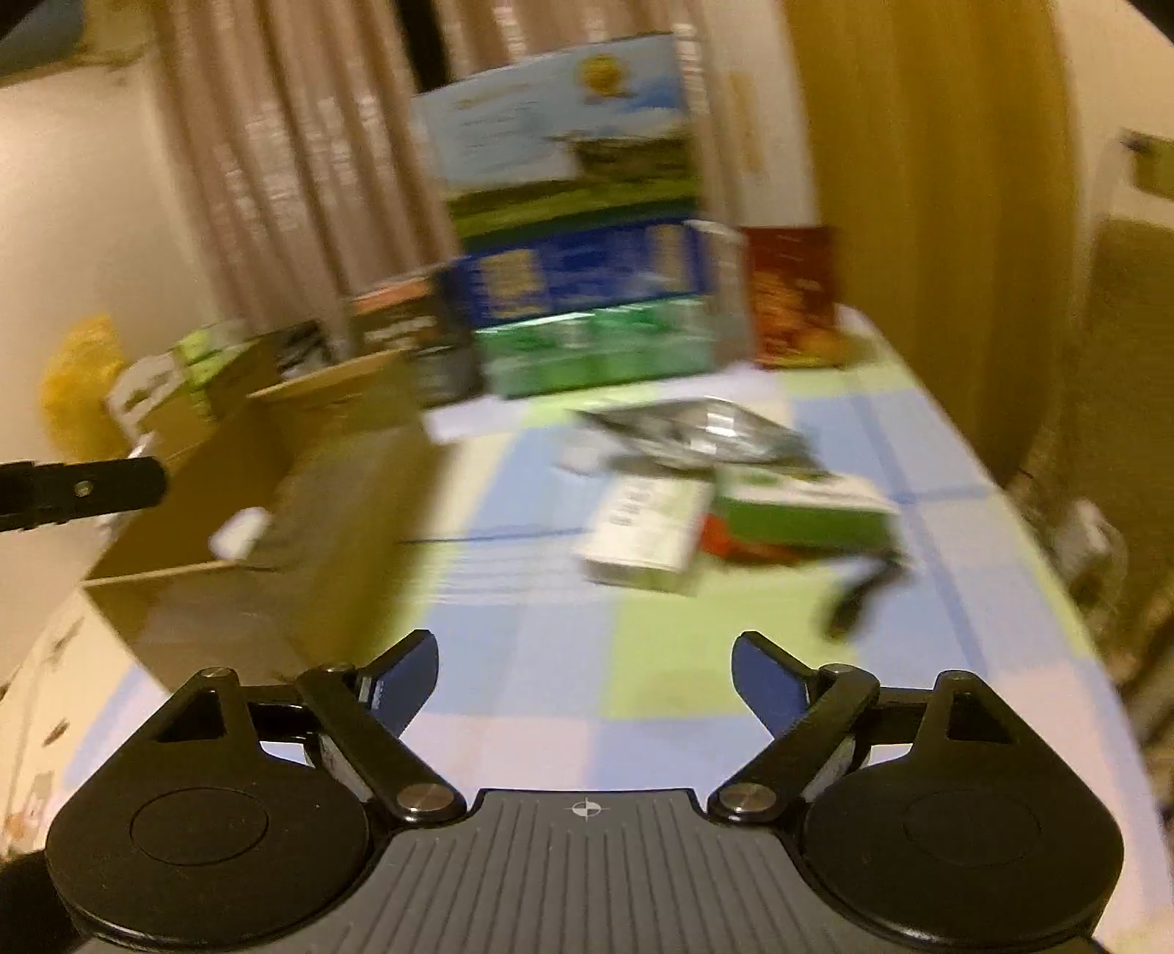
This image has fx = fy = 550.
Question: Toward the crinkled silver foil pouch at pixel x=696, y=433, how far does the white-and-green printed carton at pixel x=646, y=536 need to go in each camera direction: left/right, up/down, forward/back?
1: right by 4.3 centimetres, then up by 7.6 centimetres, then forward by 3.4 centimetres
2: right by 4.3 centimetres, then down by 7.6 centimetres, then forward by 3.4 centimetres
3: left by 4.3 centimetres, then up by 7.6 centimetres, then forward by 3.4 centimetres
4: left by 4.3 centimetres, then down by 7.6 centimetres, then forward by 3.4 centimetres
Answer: 1

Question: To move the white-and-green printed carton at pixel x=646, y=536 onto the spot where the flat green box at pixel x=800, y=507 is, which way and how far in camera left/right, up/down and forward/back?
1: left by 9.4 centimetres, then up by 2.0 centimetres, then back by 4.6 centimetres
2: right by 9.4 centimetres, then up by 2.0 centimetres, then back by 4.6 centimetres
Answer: 2

